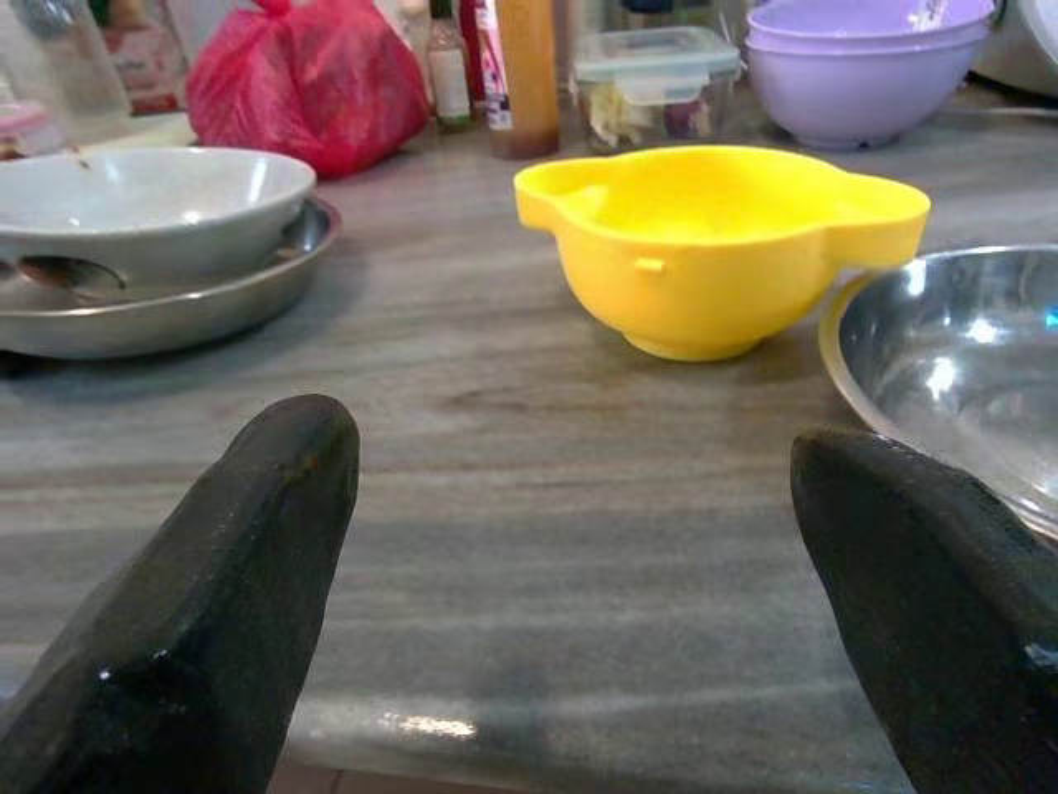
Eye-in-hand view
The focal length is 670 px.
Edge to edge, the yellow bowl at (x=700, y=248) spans 112 mm.
